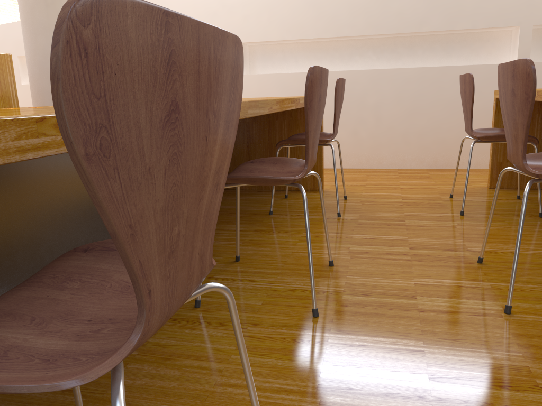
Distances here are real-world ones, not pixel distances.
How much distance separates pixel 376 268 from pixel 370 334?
1.60ft

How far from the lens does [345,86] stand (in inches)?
149

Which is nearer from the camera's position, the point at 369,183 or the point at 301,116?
the point at 301,116

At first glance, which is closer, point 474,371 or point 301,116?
point 474,371

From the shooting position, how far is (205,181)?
1.69ft

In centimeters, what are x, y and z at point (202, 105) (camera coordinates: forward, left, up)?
(47, 7, 10)

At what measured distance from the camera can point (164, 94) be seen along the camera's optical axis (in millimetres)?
394

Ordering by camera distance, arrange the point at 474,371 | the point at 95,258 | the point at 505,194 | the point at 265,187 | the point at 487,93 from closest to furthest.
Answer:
the point at 95,258
the point at 474,371
the point at 505,194
the point at 265,187
the point at 487,93

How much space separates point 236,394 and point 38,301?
0.53 meters

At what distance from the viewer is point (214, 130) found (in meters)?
0.52

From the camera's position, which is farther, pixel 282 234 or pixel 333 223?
pixel 333 223

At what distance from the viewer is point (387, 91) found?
3720 mm

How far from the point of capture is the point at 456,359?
1103 millimetres

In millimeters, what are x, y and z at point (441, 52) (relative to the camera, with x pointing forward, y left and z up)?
(3765, -1369, 1208)

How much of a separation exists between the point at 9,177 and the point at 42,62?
1063 mm

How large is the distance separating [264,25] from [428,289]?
9.69 feet

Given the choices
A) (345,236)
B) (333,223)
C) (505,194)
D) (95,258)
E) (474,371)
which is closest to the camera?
(95,258)

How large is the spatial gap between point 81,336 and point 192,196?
0.66 feet

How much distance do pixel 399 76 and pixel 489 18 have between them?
2.42ft

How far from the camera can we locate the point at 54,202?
1.63 meters

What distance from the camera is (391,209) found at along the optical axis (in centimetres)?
252

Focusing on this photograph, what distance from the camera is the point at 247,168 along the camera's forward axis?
5.32 ft

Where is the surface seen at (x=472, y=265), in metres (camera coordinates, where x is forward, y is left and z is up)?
(1.68, -0.72, -0.22)
